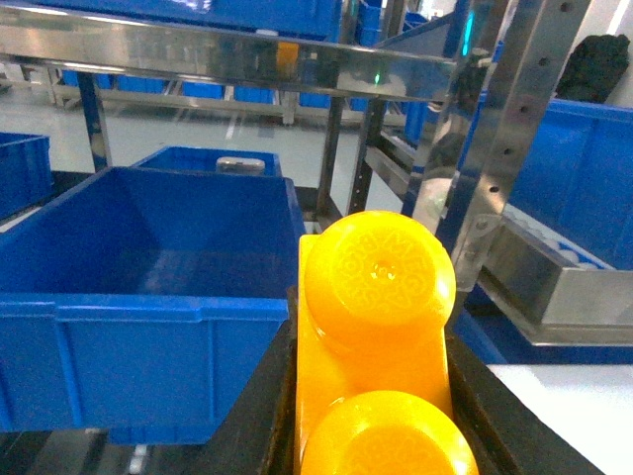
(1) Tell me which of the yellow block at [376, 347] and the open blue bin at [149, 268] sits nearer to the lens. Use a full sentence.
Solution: Of the yellow block at [376, 347] and the open blue bin at [149, 268], nearest the camera position is the yellow block.
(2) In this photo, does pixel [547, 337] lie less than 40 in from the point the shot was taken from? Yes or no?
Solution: Yes.
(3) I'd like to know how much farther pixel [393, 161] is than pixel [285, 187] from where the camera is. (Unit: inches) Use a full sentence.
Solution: The camera's distance to pixel [393, 161] is greater than its distance to pixel [285, 187] by 9.1 in.
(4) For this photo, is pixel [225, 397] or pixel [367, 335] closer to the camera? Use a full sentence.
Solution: Between pixel [367, 335] and pixel [225, 397], the nearer to the camera turns out to be pixel [367, 335].
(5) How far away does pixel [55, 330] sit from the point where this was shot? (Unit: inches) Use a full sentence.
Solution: From where the picture was taken, pixel [55, 330] is about 14.0 in away.
